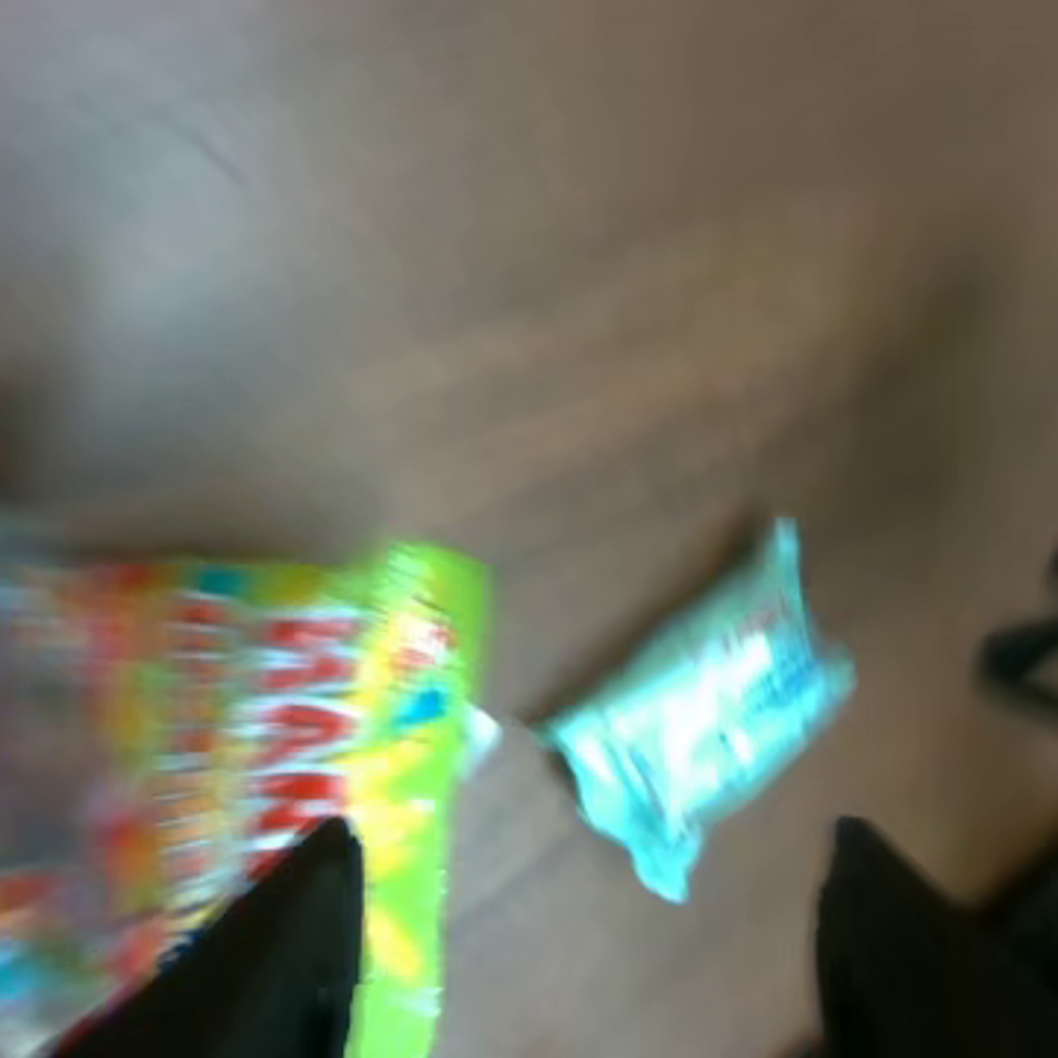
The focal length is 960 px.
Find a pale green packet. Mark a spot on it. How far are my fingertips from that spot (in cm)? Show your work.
Where the fingertips would meet: at (569, 870), depth ≈ 9.5 cm
Pale green packet: at (703, 718), depth ≈ 33.8 cm
Forward = object depth − fingertip depth = 33.8 − 9.5 = 24.3 cm
Right of the fingertips ≈ 4.5 cm
Down from the fingertips ≈ 3.2 cm
Straight-line distance = √(forward² + right² + down²) = √(24.3² + 4.5² + 3.2²) = 24.9 cm
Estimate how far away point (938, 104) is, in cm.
37.4
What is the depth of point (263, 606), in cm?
21.3
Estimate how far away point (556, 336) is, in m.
0.32
